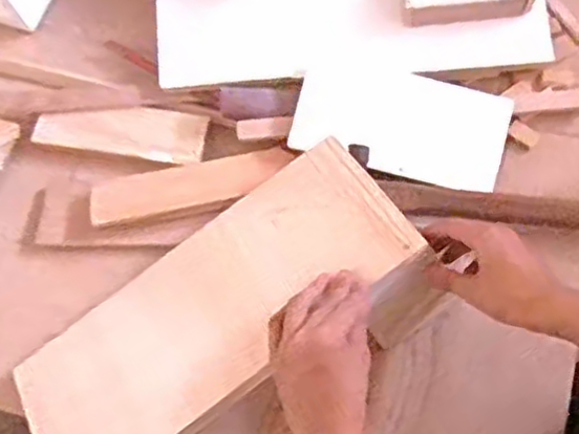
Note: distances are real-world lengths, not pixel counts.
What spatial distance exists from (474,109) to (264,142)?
231 millimetres

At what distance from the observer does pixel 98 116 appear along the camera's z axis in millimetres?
839

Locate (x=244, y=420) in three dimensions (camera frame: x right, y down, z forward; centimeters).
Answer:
(-3.9, 18.7, 66.2)

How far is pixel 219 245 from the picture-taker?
733 mm

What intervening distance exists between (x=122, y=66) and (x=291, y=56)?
7.90 inches

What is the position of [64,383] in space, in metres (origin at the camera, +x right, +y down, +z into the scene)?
(-0.208, 0.157, 0.708)

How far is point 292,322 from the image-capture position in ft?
1.919

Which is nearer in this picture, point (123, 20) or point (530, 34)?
point (530, 34)

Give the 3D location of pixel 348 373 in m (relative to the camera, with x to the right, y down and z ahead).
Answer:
(0.049, 0.129, 0.579)

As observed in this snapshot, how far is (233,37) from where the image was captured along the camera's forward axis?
0.798m

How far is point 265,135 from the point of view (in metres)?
0.793

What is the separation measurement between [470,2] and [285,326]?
42.6 cm

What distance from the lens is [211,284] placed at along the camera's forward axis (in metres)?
0.724

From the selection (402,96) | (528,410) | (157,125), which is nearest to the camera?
(528,410)

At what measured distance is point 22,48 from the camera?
884mm

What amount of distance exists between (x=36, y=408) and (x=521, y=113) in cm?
58.4

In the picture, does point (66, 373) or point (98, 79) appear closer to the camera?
point (66, 373)

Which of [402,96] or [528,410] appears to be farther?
[402,96]

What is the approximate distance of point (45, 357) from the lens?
72.4 cm

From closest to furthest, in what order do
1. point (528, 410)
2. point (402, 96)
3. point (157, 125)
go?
point (528, 410), point (402, 96), point (157, 125)

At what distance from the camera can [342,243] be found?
2.237 ft

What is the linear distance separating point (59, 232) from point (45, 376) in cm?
16.9

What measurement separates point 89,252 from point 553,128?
1.737 feet
